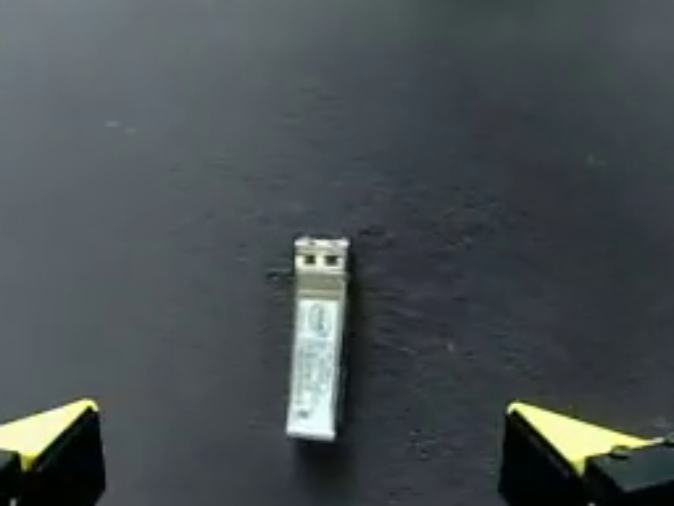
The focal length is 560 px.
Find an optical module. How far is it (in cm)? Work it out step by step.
Pixel: (319, 336)
Edges: (313, 441), (322, 238)
Size in pixels = √((322 - 313)² + (441 - 238)²) = 203 px
Physical size ≈ 5.7 cm
Distance = focal length × physical size / size in pixels = 560 × 5.7 / 203 = 15.7 cm
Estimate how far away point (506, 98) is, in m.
0.155
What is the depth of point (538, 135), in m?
0.149
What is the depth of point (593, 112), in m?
0.145
